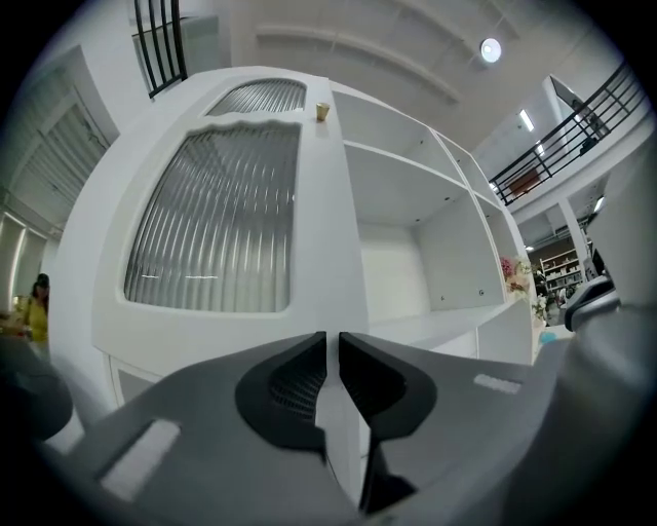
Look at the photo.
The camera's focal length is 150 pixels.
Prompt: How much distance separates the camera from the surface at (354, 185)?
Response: Roughly 32.2 cm.

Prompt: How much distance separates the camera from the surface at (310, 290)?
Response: Roughly 12.3 cm.

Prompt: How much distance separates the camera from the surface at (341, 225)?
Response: Roughly 14.1 cm.

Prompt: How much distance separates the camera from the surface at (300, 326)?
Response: Roughly 11.4 cm.

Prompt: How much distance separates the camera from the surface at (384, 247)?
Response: Roughly 46.5 cm.

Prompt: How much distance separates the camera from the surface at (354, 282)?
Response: Roughly 13.1 cm.

